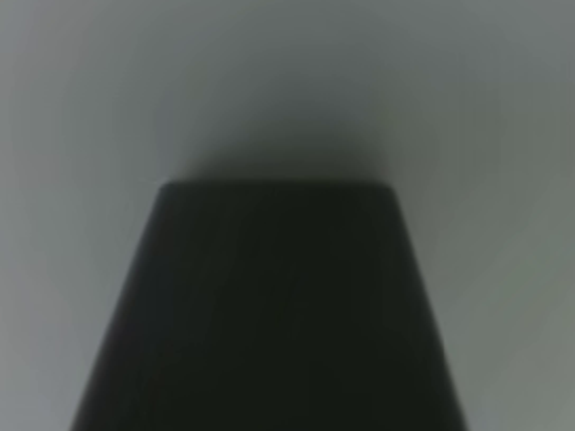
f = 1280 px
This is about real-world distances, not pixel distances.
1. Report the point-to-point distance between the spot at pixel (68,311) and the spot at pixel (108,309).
The vector from the spot at pixel (68,311) to the spot at pixel (108,309) has a length of 6 mm.
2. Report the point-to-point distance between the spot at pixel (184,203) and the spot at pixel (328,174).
The vector from the spot at pixel (184,203) to the spot at pixel (328,174) has a length of 24 mm.
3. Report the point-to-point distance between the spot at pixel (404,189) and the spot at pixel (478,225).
The vector from the spot at pixel (404,189) to the spot at pixel (478,225) has a length of 12 mm.
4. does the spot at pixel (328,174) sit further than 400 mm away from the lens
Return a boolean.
False
